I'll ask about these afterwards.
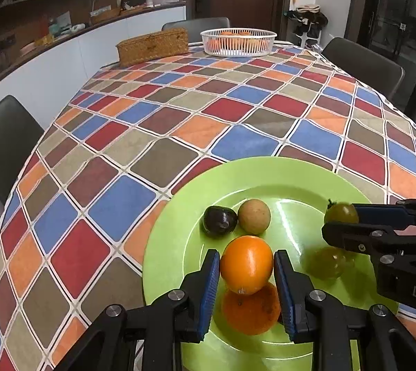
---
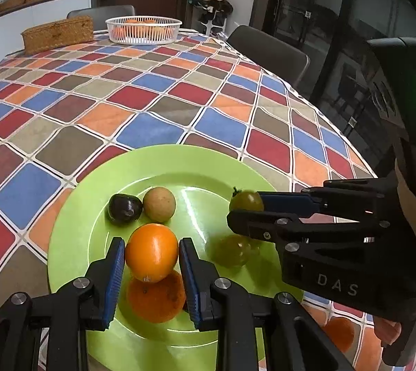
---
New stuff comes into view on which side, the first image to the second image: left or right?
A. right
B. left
A. right
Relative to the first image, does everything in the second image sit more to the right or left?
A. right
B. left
B. left
